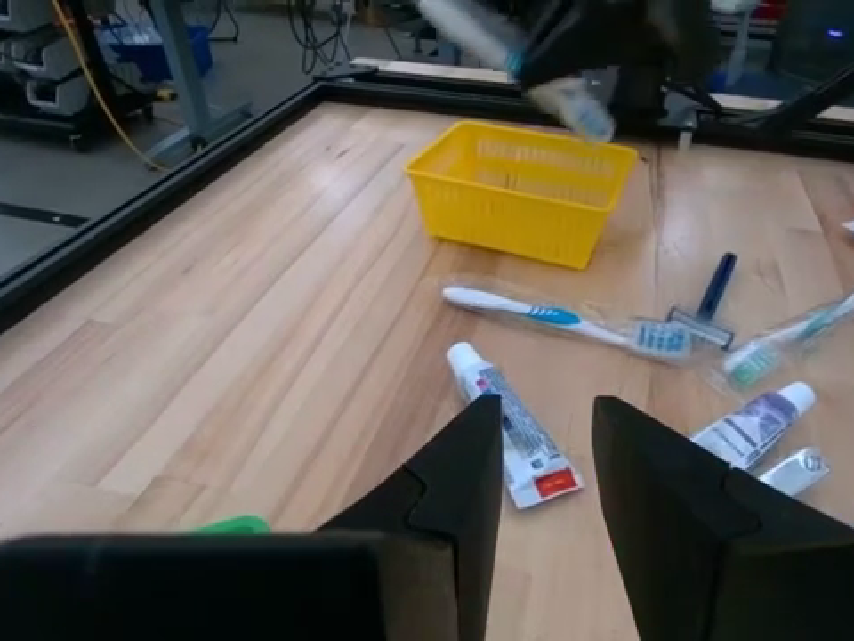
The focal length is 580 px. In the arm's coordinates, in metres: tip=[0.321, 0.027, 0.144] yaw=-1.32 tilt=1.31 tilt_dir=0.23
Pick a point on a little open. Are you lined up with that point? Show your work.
Little open: pixel (545, 481)
Going straight down, the gripper lands: below the picture
Gap right in the picture ≈ 0.018 m
Gap up in the picture ≈ 0.100 m
Picture right, in the arm's axes = (cos(yaw), sin(yaw)) = (cos(-1.32), sin(-1.32)) = (0.248, -0.969)
Picture up, in the arm's axes = (-sin(yaw), cos(yaw)) = (0.969, 0.248)
Move = gap right × picture right + gap up × picture up = 0.018 × (0.248, -0.969) + 0.100 × (0.969, 0.248) = (0.101, 0.007) m
Target = tip + move = (0.321, 0.027) + (0.101, 0.007) = (0.422, 0.034) m
Distance to move = √(0.101² + 0.007²) = 0.101 m
Lined up (within 0.02 m)? 0.101 ≥ 0.02, so no
